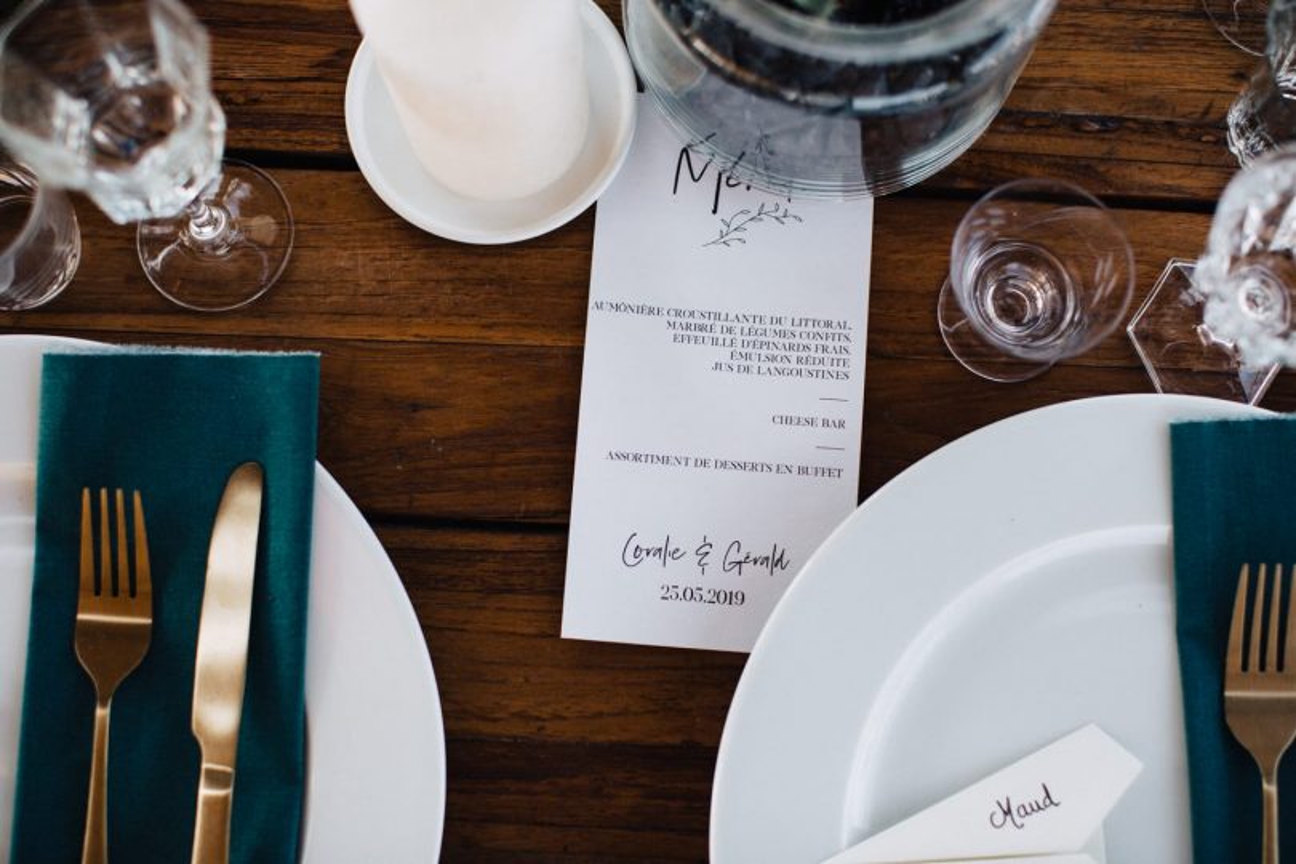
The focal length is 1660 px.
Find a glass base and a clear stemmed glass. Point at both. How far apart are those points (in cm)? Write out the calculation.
Glass base: pixel (221, 244), depth ≈ 58.6 cm
Clear stemmed glass: pixel (1034, 279), depth ≈ 59.0 cm
Gap in the image plane ≈ 28.9 cm
Depth gap = 59.0 - 58.6 = 0.4 cm
Total distance = √(gap in the image plane² + depth gap²) = √(28.9² + 0.4²) = 28.9 cm
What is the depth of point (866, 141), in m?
0.522
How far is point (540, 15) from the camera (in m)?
0.499
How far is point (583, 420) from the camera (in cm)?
57.9
